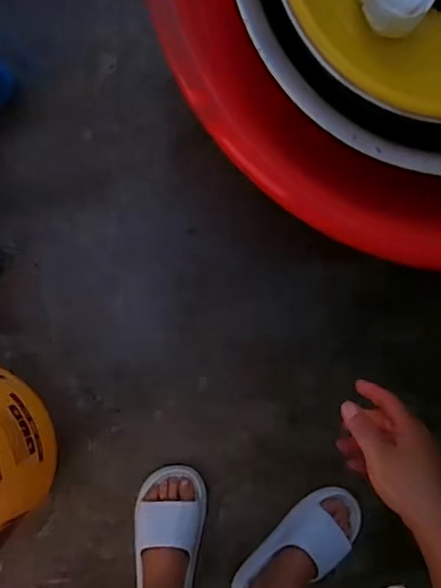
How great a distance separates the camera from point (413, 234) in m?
0.570

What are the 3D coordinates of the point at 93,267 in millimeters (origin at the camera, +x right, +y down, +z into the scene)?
(-208, -40, 953)

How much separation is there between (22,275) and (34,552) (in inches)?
18.18

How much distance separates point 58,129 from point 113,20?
19.1cm

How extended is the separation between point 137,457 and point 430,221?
0.629 meters

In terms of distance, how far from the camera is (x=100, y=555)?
38.90 inches

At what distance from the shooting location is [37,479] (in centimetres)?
77.3

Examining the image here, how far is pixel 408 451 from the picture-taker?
48.5 cm

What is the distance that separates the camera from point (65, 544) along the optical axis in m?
0.975

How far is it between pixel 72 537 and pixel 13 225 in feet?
1.731

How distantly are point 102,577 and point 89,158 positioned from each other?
703 millimetres

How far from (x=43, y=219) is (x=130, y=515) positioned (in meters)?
0.512

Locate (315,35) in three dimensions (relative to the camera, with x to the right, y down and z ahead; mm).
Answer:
(92, -251, 590)

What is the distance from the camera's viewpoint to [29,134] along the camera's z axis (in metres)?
0.909

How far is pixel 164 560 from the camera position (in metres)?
0.926

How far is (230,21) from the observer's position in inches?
22.33

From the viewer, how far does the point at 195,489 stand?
0.959m

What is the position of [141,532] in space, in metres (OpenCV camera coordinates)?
(-0.131, 0.394, 0.953)
